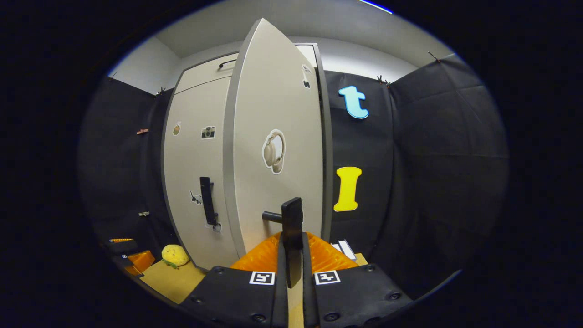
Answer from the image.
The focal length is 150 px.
> Looking at this photo, is the point at x=293, y=250 farther from the camera than the point at x=187, y=198? (yes/no)
No.
> Looking at this photo, is the point at x=355, y=161 farther from the camera than the point at x=272, y=259? (yes/no)
Yes.
> Looking at this photo, is the point at x=343, y=104 farther from the camera than the point at x=261, y=116? (yes/no)
Yes.
> 60 cm — is the point at x=192, y=151 closer than that to the camera? (yes/no)
Yes.
> Tell me the distance between the point at x=192, y=151 and the point at x=343, y=104. Report lengths in cm. Digits only.
89.8
